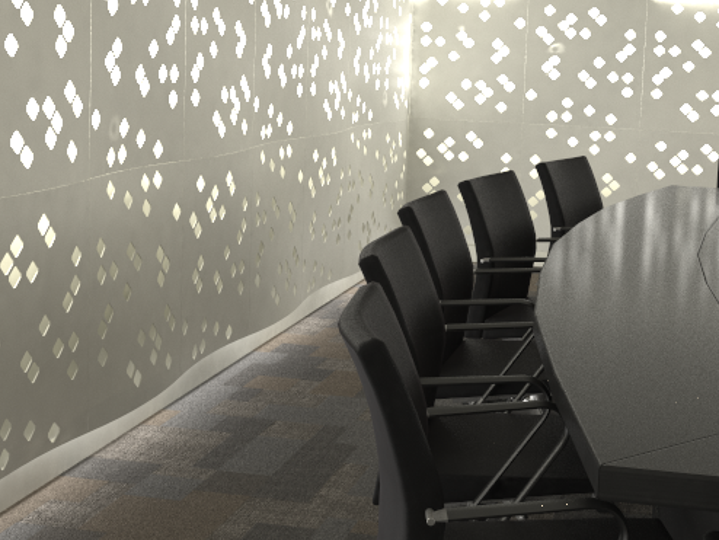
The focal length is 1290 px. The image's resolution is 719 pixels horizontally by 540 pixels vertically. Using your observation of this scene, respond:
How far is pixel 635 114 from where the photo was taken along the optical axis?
6.37m

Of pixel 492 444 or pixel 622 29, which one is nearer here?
pixel 492 444

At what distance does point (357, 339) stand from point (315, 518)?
155 centimetres

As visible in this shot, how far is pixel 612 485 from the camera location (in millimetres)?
1451

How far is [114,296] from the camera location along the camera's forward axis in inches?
136

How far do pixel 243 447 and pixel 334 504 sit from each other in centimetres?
51

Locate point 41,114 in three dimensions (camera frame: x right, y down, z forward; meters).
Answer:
(-0.72, -0.36, 2.99)

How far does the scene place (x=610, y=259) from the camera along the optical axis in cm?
290

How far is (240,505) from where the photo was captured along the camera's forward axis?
3.18 metres

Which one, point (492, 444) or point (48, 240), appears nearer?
point (492, 444)

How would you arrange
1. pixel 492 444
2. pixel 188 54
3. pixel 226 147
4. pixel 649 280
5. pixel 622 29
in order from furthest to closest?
1. pixel 622 29
2. pixel 226 147
3. pixel 188 54
4. pixel 649 280
5. pixel 492 444

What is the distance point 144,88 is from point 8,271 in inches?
36.9

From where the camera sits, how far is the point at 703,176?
6.32 m

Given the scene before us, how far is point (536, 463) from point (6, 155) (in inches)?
52.9

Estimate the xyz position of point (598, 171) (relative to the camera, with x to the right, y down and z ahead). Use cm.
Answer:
(121, -50, 647)

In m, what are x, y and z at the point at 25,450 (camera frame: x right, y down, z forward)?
(-0.78, 0.42, 3.12)

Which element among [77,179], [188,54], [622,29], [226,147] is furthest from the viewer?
[622,29]

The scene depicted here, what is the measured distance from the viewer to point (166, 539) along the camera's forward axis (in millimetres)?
2963

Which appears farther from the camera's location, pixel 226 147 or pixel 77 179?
pixel 226 147

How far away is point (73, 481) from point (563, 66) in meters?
3.87

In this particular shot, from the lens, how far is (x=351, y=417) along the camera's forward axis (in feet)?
12.9

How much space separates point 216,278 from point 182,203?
1.77 feet

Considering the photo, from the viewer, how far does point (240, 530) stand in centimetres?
302
